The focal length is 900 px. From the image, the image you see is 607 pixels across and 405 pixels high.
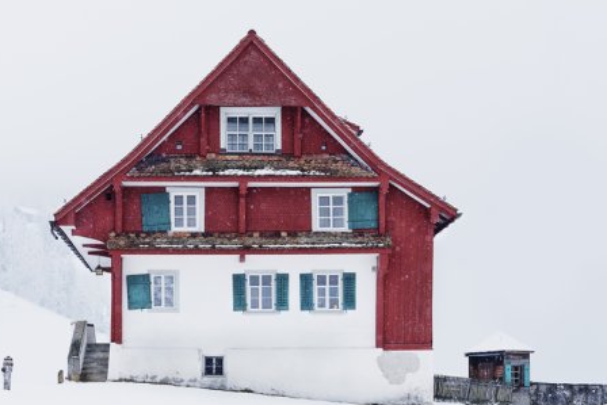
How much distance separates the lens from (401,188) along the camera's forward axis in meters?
32.0

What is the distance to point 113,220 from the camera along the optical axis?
3094cm

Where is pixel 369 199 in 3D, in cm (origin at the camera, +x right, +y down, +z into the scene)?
(230, -10, 3193)

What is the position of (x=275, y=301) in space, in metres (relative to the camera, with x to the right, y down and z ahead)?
(-0.95, 3.38, 30.90)

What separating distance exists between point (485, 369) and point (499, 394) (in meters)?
6.39

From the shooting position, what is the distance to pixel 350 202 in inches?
1255

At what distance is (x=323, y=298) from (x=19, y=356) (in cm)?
4586

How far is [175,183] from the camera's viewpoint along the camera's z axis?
30.7 metres

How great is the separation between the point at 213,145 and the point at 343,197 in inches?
193

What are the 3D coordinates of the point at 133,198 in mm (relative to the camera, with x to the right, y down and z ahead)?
(-5866, -142, 30940)

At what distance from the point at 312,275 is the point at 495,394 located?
8.92 m

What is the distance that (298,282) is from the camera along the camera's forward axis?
102ft

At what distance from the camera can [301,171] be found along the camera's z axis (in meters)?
31.3

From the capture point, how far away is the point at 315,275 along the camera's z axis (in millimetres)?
31208

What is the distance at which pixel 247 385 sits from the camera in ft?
100

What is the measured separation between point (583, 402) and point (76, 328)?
19272 millimetres

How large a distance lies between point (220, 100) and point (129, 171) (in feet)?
13.0

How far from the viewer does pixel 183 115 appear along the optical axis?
31183 millimetres
